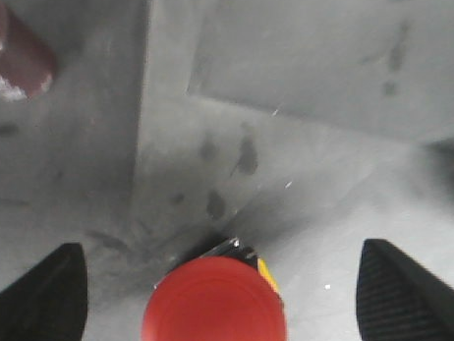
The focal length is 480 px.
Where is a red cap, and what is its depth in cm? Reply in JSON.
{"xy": [213, 336], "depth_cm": 13.2}
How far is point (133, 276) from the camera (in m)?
0.21
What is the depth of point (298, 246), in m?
0.21
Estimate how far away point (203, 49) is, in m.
0.22
